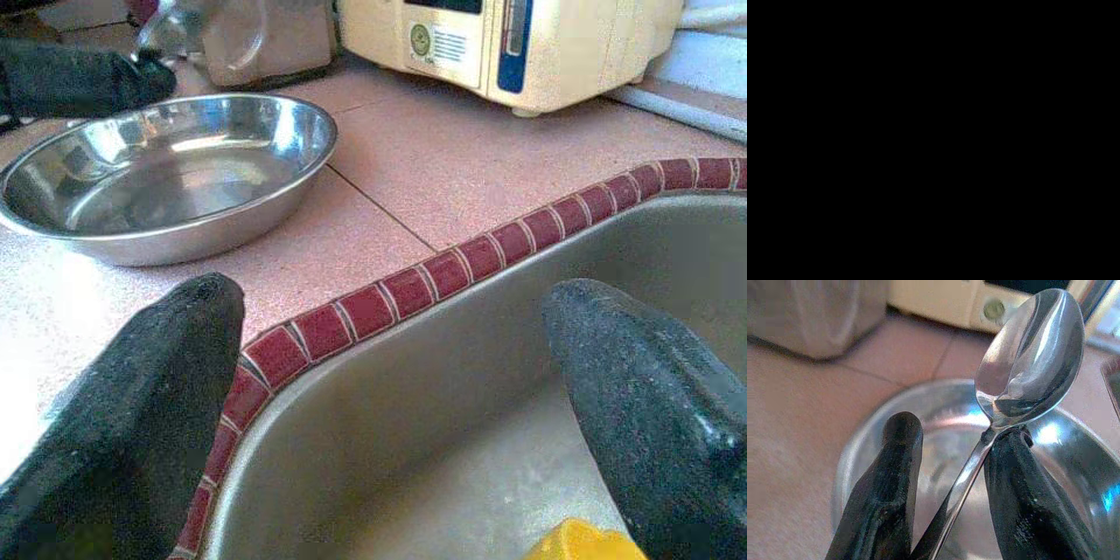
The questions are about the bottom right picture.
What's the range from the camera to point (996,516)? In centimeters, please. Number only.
7.7

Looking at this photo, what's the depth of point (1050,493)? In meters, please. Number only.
0.061

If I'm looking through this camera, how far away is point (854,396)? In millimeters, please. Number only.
187

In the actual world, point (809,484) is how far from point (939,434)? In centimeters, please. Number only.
9.1

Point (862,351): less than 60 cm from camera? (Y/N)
Y

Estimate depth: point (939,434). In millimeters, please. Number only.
178

